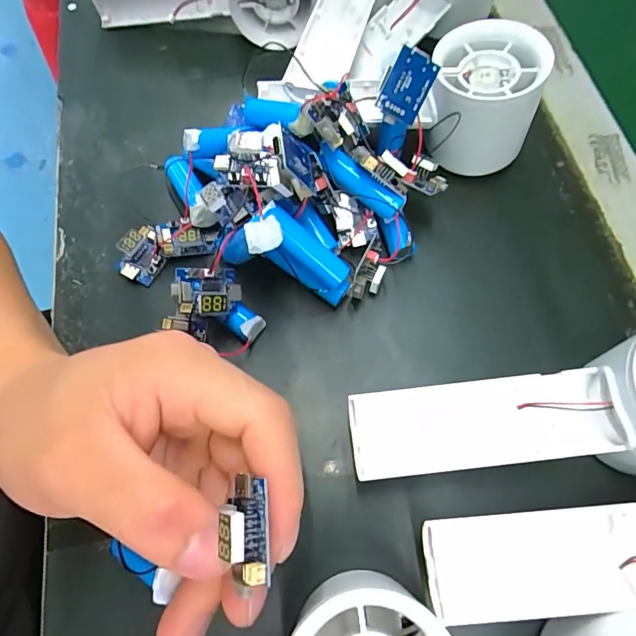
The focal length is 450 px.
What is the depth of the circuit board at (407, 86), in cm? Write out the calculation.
Opposite edges: (424, 53), (392, 117)
Physical span ≈ 3.4 cm
Span in the image = √((424 - 392)² + (117 - 53)²) = 72 px
Distance from the camera = focal length × physical span / span in the image = 450 × 3.4 / 72 = 21.2 cm
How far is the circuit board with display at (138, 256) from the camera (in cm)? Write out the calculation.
Opposite edges: (147, 224), (147, 287)
Physical span ≈ 3.4 cm
Span in the image = 287 - 224 = 63 px
Distance from the camera = focal length × physical span / span in the image = 450 × 3.4 / 63 = 24.3 cm
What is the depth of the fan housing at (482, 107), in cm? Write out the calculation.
Opposite edges: (490, 19), (490, 174)
Physical span ≈ 8.5 cm
Span in the image = 174 - 19 = 155 px
Distance from the camera = focal length × physical span / span in the image = 450 × 8.5 / 155 = 24.7 cm
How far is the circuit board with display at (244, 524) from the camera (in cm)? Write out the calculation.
Opposite edges: (241, 474), (245, 587)
Physical span ≈ 3.2 cm
Span in the image = √((245 - 241)² + (587 - 474)²) = 113 px
Distance from the camera = focal length × physical span / span in the image = 450 × 3.2 / 113 = 12.7 cm
